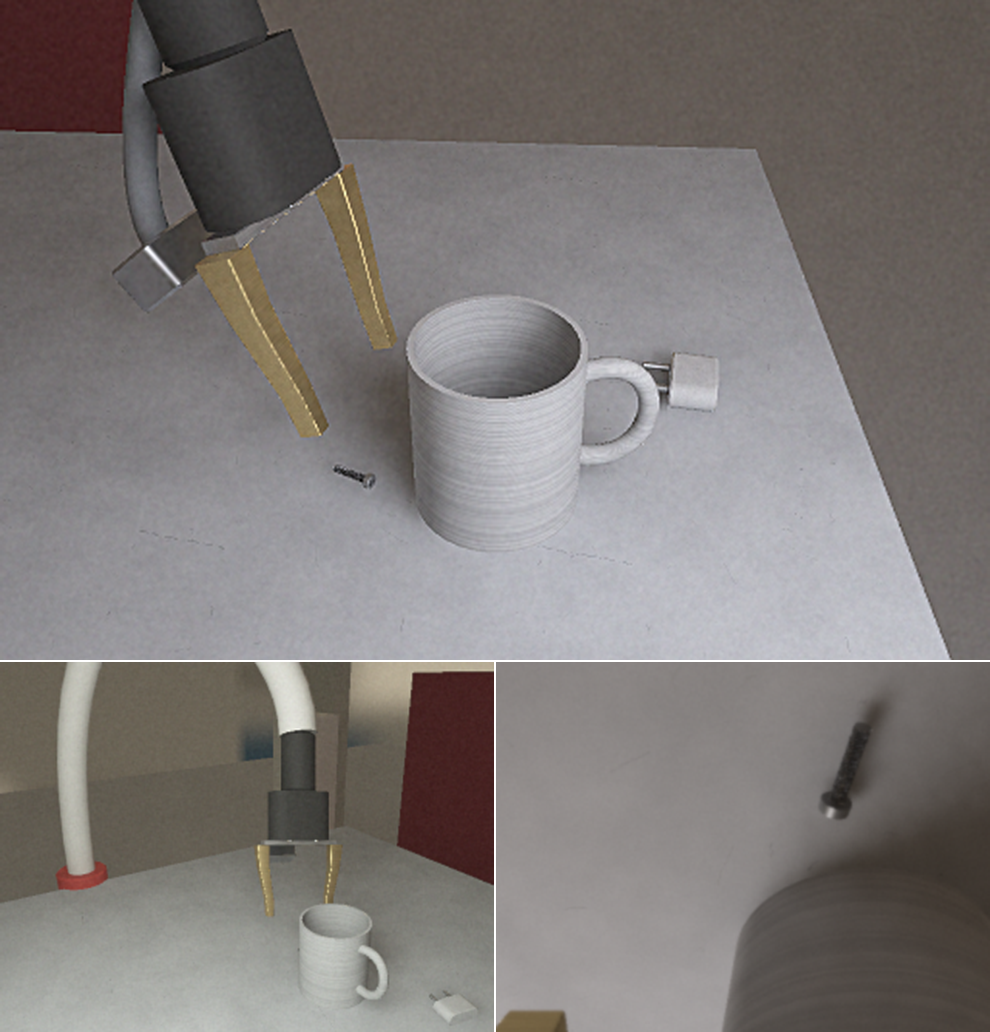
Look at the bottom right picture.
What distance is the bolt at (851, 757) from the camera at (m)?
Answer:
0.118 metres
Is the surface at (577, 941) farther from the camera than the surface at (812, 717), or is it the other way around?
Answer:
The surface at (577, 941)
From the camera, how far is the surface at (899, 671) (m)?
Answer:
0.111 metres
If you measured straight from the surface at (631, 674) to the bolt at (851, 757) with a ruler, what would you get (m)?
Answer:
0.050 metres
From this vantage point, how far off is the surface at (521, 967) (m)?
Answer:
0.189 metres
